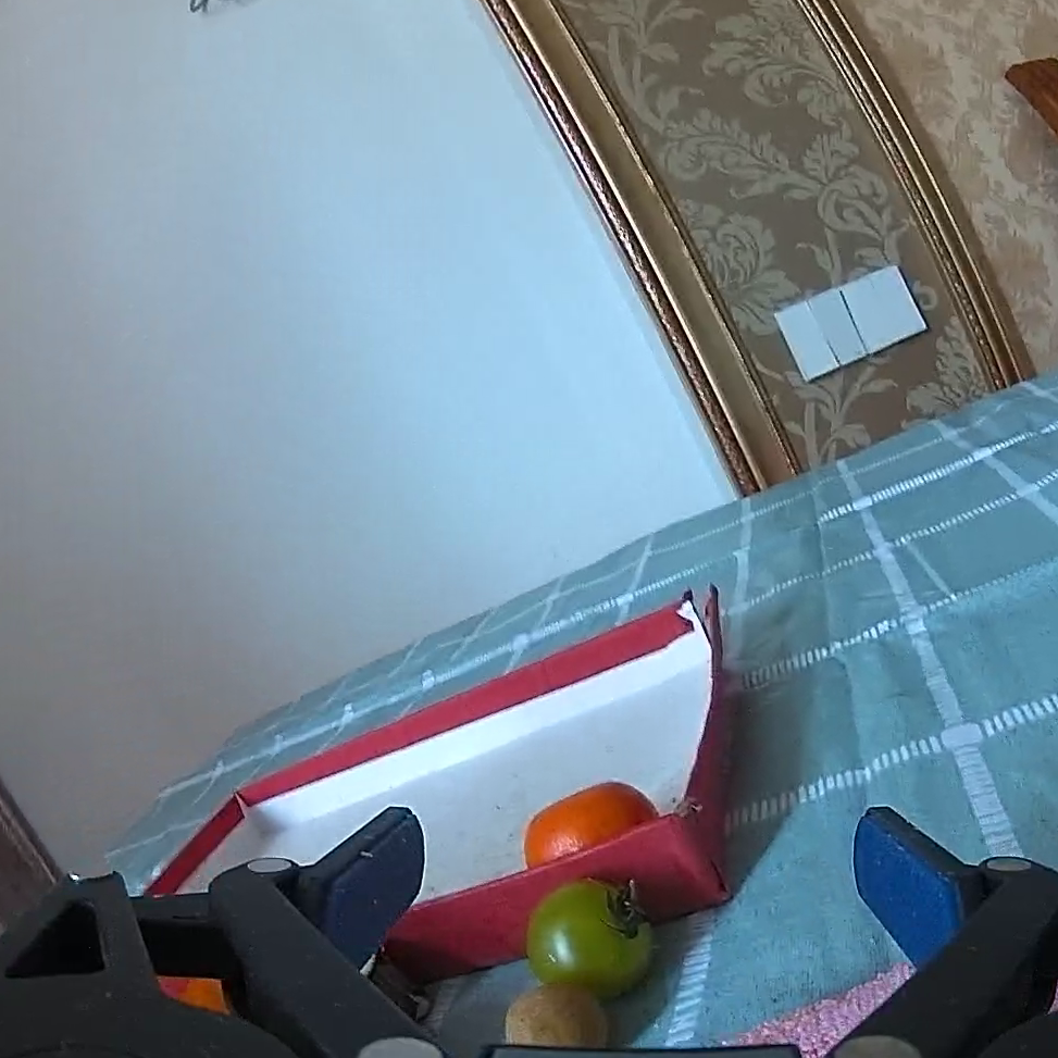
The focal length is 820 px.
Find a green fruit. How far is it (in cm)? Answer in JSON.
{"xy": [590, 938], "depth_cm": 20.1}
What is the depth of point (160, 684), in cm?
100.4
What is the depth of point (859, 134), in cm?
83.8
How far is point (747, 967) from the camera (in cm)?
19.7
